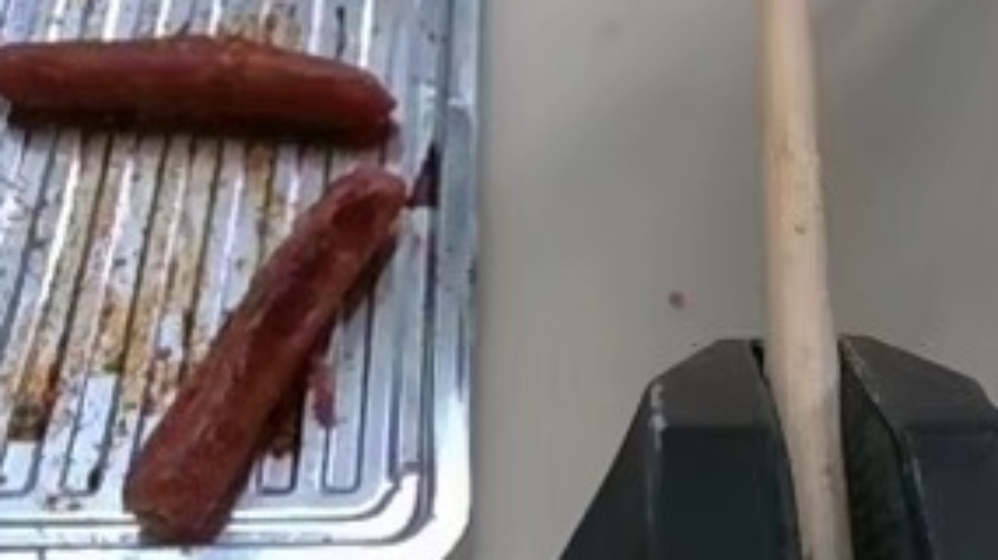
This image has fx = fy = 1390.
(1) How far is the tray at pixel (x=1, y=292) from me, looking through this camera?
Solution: The tray at pixel (x=1, y=292) sits about 280 millimeters away.
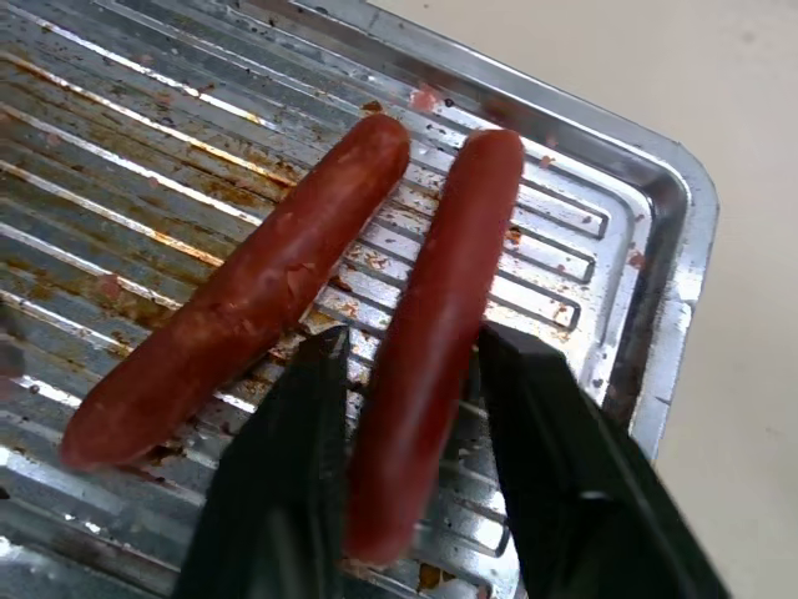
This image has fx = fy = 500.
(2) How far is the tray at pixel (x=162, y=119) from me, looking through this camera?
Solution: The tray at pixel (x=162, y=119) sits about 124 millimeters away.
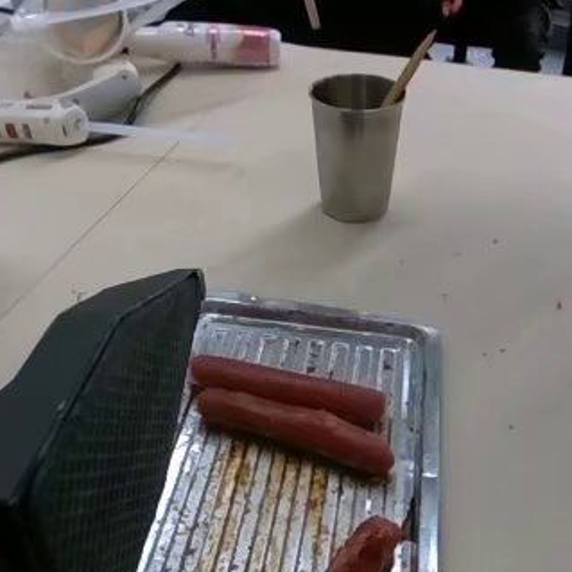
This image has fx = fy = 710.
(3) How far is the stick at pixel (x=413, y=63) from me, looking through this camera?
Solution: The stick at pixel (x=413, y=63) sits about 448 millimeters away.
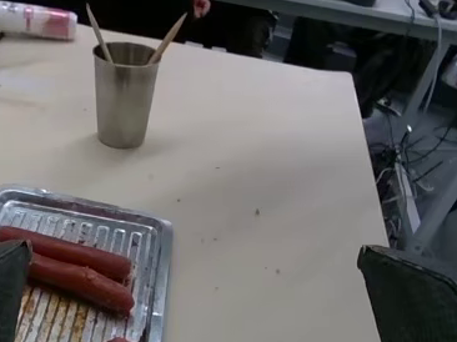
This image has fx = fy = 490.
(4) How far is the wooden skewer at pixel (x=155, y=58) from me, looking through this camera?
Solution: The wooden skewer at pixel (x=155, y=58) sits about 425 millimeters away.
